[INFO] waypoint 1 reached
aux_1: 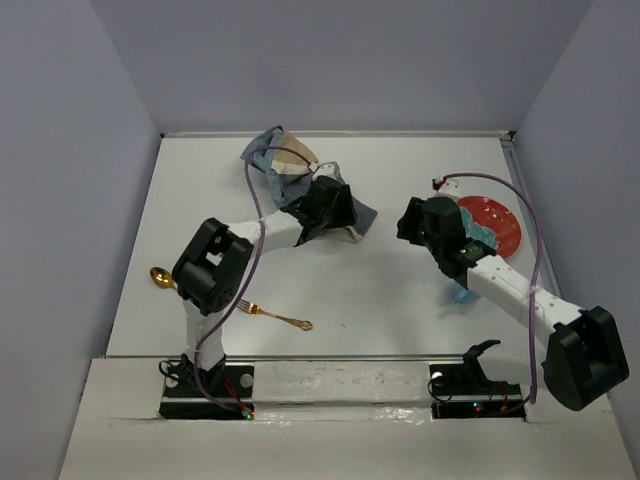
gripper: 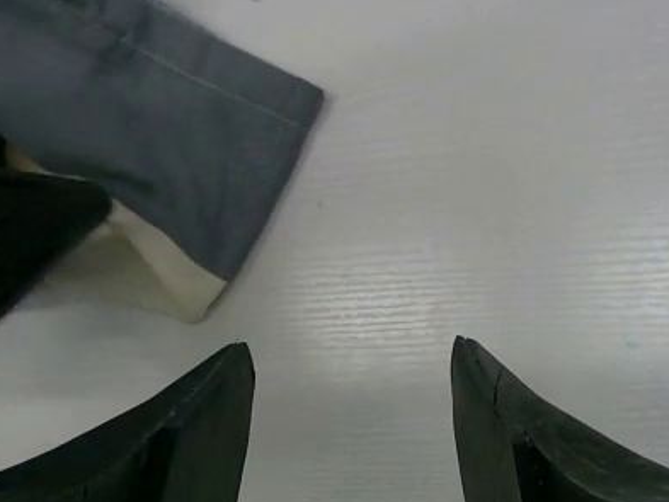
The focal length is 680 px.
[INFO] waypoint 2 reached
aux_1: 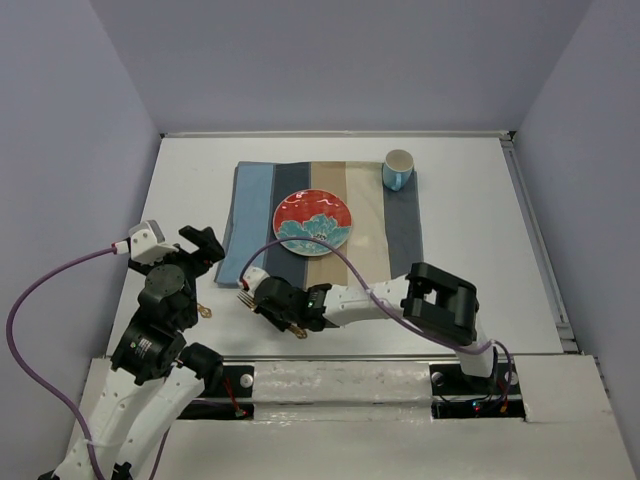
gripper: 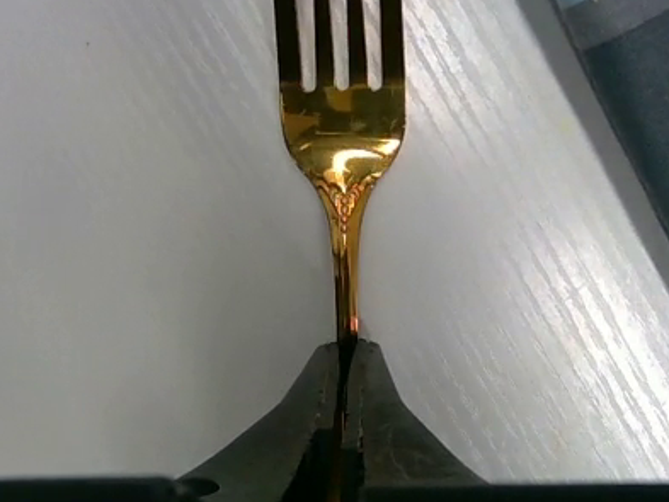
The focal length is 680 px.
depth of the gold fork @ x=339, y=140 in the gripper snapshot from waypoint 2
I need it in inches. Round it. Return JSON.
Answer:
{"value_in": 5}
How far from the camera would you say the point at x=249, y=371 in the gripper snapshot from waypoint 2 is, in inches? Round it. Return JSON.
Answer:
{"value_in": 6}
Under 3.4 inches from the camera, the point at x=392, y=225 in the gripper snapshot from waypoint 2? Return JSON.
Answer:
{"value": false}
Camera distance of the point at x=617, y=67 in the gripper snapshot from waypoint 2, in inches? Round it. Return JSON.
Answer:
{"value_in": 5}
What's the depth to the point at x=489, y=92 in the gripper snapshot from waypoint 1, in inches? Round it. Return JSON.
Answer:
{"value_in": 11}
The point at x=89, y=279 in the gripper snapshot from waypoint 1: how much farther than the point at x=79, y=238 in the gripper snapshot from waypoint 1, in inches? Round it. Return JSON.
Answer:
{"value_in": 3}
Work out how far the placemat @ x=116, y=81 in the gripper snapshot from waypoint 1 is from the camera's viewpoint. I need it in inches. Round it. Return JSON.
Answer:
{"value_in": 12}
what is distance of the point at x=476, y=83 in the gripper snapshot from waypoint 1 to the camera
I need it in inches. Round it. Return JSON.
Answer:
{"value_in": 11}
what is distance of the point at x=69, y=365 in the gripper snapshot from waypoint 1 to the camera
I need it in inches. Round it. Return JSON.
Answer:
{"value_in": 12}
